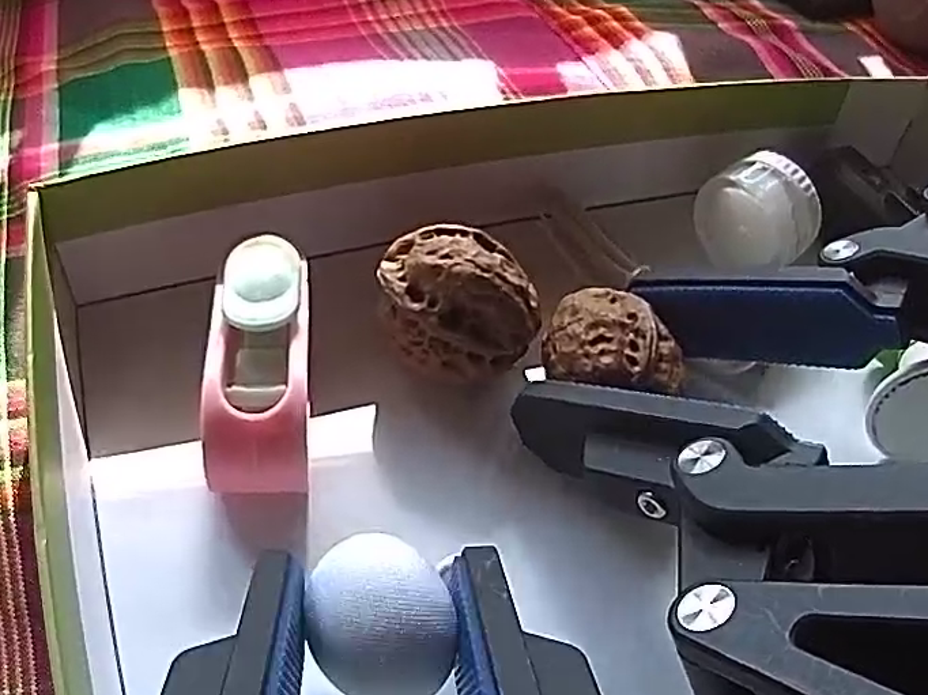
Is the width of the pale grey ball small enough for fingers that open to 50 millimetres? True or false? -> True.
From this view, does the walnut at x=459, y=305 appear narrower than 39 millimetres? True or false? -> True.
In this photo, which way must the walnut travel vertically to reach the pale grey ball: up or down? -> Down.
